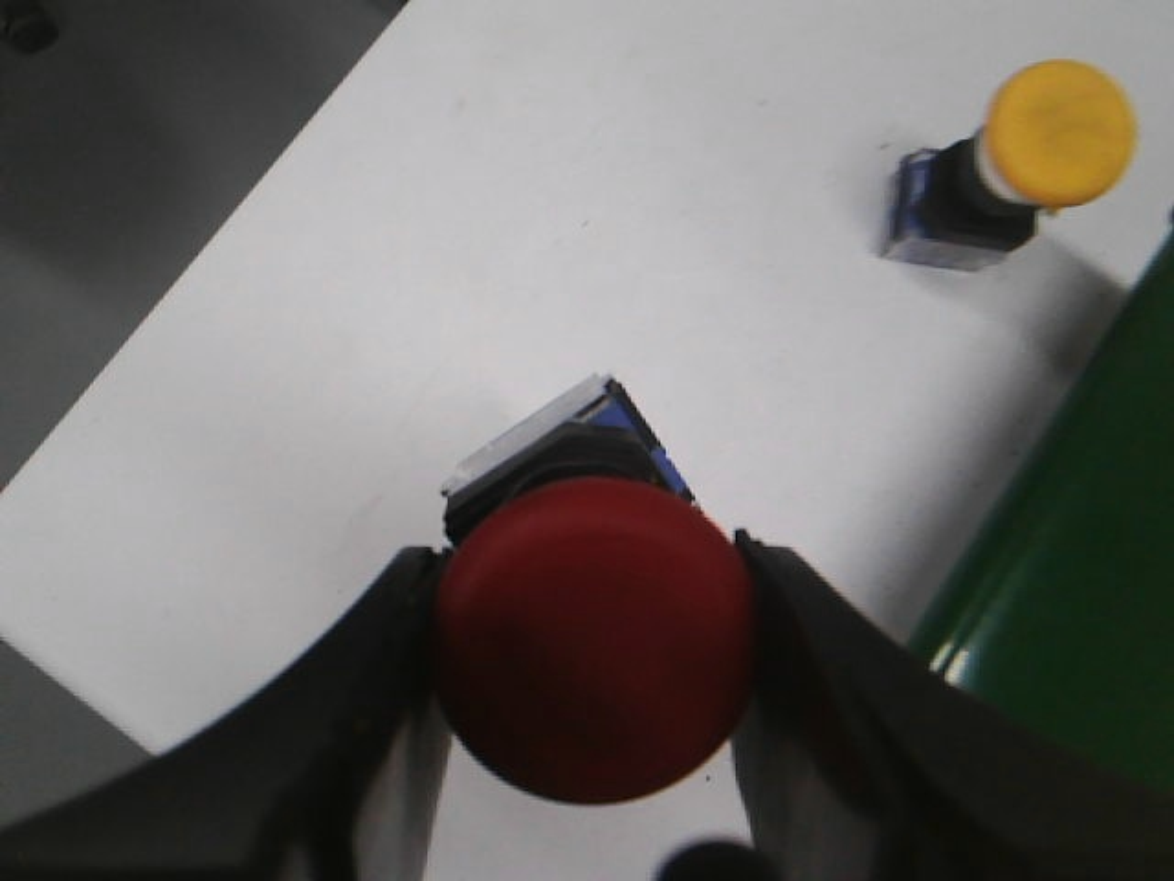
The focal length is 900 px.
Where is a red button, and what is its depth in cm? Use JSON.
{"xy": [597, 663], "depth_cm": 10.2}
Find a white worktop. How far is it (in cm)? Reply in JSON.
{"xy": [459, 276], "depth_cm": 29.3}
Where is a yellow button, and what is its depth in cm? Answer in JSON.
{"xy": [1028, 158], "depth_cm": 22.7}
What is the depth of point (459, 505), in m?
0.147
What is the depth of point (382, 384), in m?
0.288
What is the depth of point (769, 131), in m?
0.303
